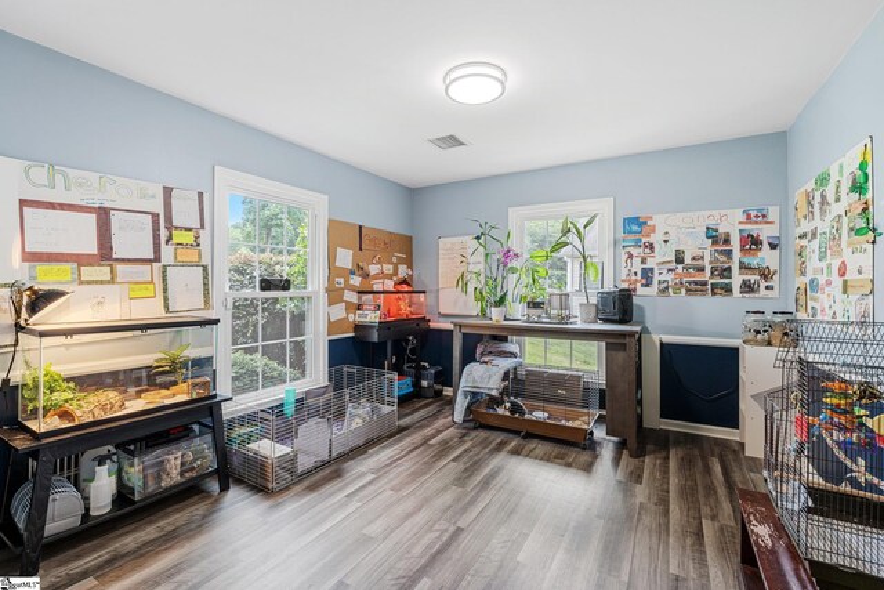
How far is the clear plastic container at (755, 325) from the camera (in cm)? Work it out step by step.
Edge pixels: (757, 309), (757, 345)
True size ≈ 26.2 cm
Apparent size = 345 - 309 = 36 px
Focal length ≈ 400 px
Depth = focal length * true size / apparent size = 400 * 26.2 / 36 = 291.1 cm
